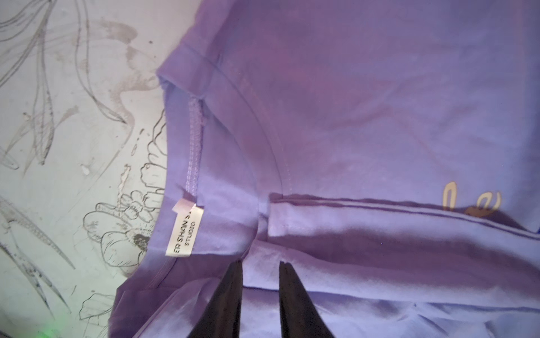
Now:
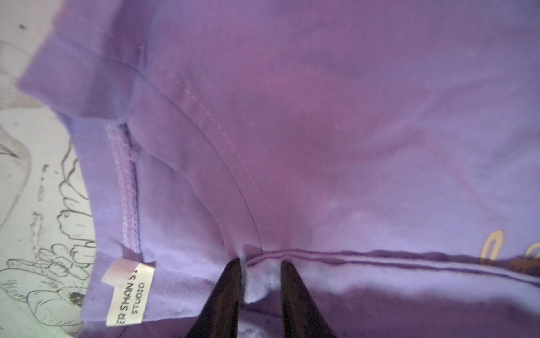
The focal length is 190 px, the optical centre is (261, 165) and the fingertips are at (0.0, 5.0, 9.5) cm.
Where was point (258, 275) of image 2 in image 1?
[278, 212]
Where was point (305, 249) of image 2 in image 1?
[314, 194]
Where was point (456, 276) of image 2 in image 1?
[425, 217]
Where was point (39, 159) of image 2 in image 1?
[139, 124]
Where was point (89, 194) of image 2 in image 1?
[168, 150]
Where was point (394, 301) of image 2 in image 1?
[380, 240]
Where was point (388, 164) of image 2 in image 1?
[368, 129]
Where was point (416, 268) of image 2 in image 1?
[395, 211]
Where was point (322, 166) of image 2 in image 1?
[325, 130]
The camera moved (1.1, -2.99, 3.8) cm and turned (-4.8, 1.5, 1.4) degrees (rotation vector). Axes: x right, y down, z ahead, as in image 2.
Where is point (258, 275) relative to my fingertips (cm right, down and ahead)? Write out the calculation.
Same point in image 1: (278, 212)
Lens distortion: small
Corrected for the turn = (278, 212) rotated by (4.8, -1.5, -1.4) degrees = (274, 195)
Disparity in y = 195 − 275 = -80 px
Pixels from centre = 195 − 165 = 30 px
Depth = (focal length × move down − pixels from centre × move ahead) / disparity = (190 × (-2.99) − 30 × 3.8) / (-80) = (-568.1 − 114) / (-80) = -682.1 / (-80) = 8.5 cm
Right of the camera ≈ -0.1 cm
Down from the camera ≈ 4.6 cm
Offset = (right, down, depth) − fingertips = (-0.1, 4.6, 8.5) − (0.0, 5.0, 9.5) = (-0.1, -0.4, -1.0) cm
Between the fingers? yes
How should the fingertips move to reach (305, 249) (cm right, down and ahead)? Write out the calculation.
Same point in image 1: (314, 194)
Lens distortion: small
Corrected for the turn = (314, 194) rotated by (4.8, -1.5, -1.4) degrees = (309, 177)
Disparity in y = 177 − 249 = -72 px
Pixels from centre = 177 − 165 = 12 px
Depth = (focal length × move down − pixels from centre × move ahead) / disparity = (190 × (-2.99) − 12 × 3.8) / (-72) = (-568.1 − 45.6) / (-72) = -613.7 / (-72) = 8.5 cm
Right of the camera ≈ 2.0 cm
Down from the camera ≈ 3.5 cm
Offset = (right, down, depth) − fingertips = (2.0, 3.5, 8.5) − (0.0, 5.0, 9.5) = (2.0, -1.5, -1.0) cm
Between the fingers? maybe
